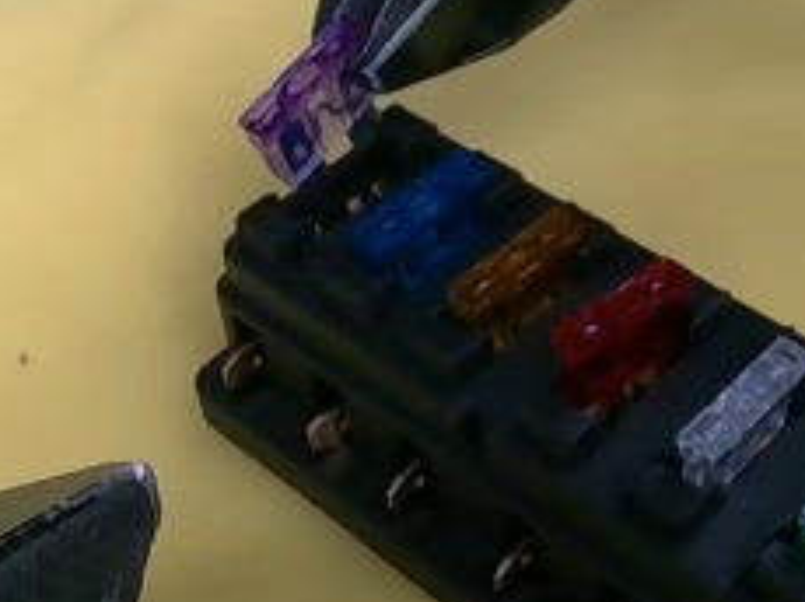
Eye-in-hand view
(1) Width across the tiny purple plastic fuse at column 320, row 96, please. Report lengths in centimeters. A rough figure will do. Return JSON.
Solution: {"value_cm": 1}
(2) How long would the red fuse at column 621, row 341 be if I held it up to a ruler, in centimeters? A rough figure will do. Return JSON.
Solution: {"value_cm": 2}
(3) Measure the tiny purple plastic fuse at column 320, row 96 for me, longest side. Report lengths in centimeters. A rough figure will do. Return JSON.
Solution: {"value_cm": 2}
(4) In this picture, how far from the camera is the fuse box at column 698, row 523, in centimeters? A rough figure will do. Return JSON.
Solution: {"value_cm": 15}
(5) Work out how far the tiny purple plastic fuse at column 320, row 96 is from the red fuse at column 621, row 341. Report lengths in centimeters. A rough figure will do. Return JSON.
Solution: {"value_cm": 5}
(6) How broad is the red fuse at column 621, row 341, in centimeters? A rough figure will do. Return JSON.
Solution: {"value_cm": 1}
